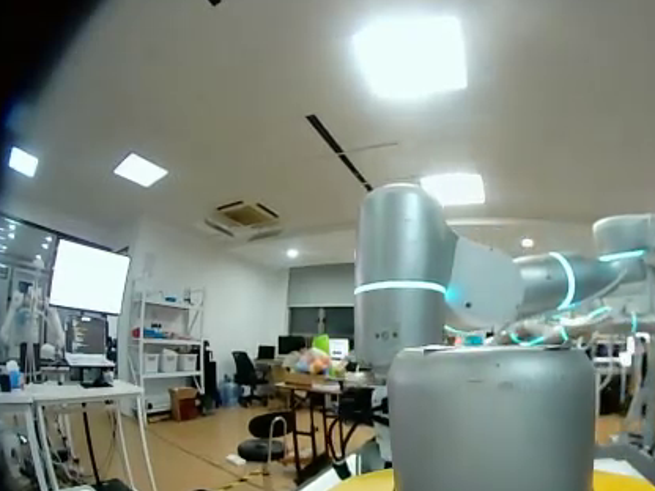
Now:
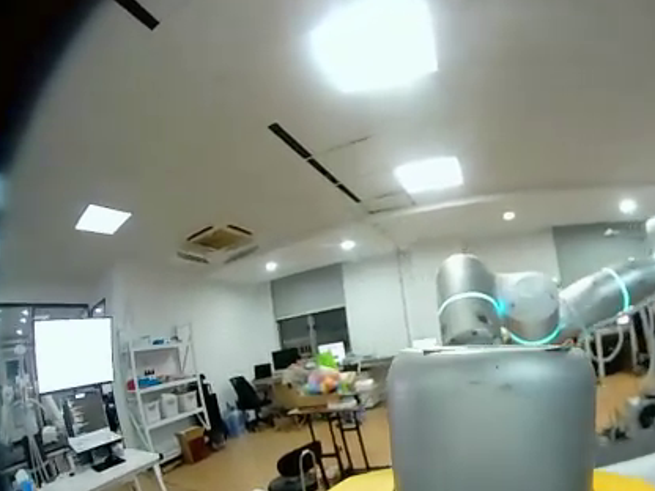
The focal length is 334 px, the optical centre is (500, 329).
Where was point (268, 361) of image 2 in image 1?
[273, 344]
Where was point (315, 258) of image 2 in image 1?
[336, 254]
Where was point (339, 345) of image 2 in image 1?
[344, 342]
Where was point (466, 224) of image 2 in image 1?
[485, 245]
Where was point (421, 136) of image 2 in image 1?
[447, 149]
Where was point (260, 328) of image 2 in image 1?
[271, 311]
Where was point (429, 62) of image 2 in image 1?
[459, 79]
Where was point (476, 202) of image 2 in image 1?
[496, 224]
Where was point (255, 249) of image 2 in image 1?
[280, 232]
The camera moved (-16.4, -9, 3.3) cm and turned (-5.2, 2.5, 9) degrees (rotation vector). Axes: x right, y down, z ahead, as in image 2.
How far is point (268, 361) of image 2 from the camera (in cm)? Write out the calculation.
Match in image 1: (273, 344)
Lens distortion: too large to triangulate
Depth by eye ≈ 476.1 cm
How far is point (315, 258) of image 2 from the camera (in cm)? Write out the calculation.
Match in image 1: (336, 254)
Lens distortion: too large to triangulate
Depth by eye ≈ 443.0 cm
